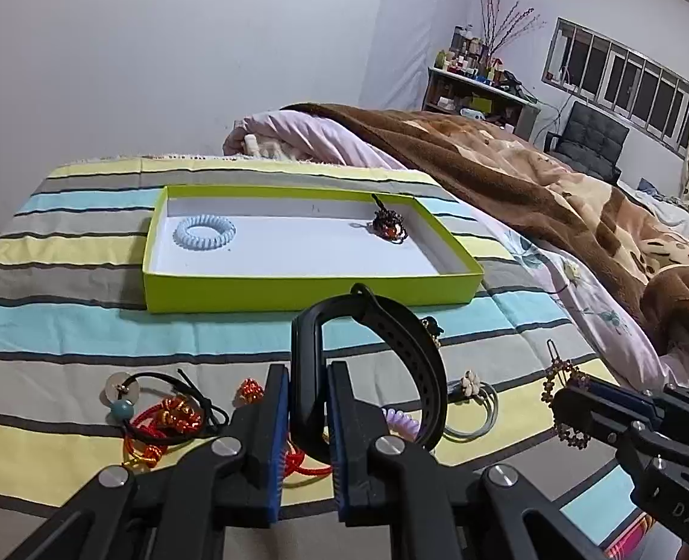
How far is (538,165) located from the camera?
108.3cm

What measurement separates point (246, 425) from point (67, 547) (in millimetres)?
55

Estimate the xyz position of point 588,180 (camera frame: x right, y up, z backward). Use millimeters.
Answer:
(788, 310, -966)

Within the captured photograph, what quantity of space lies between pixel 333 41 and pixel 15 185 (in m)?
1.501

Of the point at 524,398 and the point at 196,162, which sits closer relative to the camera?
the point at 524,398

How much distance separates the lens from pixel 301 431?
10.5 cm

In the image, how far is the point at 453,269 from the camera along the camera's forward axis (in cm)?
35.9

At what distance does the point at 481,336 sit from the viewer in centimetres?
29.9

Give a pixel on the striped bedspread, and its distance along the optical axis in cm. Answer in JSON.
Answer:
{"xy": [10, 249], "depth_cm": 23.8}

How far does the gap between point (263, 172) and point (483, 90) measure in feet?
7.727

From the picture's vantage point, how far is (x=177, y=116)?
119.9 centimetres

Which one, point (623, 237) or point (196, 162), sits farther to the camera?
point (623, 237)

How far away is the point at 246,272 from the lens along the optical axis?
11.58 inches

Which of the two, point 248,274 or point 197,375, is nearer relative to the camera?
point 197,375

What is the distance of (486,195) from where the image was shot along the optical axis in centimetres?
75.5

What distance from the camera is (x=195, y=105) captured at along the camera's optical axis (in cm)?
122.7

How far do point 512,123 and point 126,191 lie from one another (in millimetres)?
2382

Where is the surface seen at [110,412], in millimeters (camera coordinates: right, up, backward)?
(-130, -76, -168)
